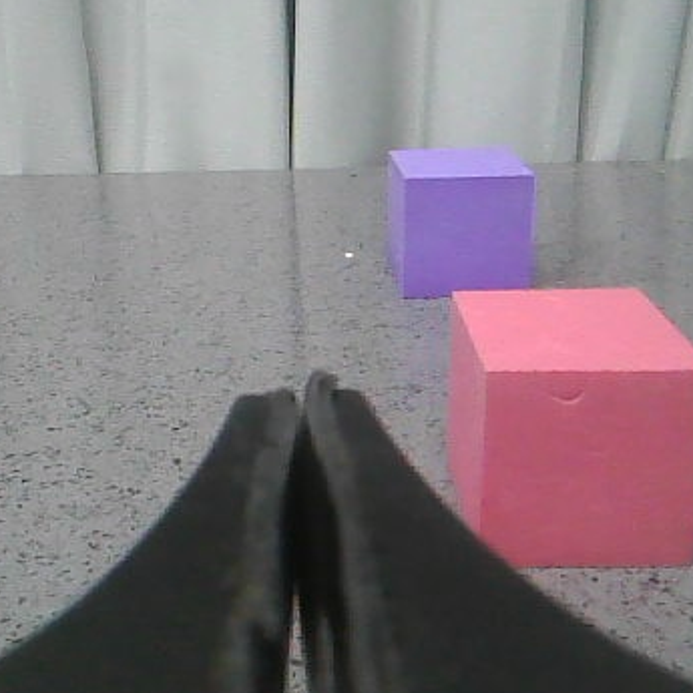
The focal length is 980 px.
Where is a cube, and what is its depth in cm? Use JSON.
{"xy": [579, 404], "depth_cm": 26.0}
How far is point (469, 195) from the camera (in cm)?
45.7
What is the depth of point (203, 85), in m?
0.72
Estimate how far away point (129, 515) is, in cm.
30.3
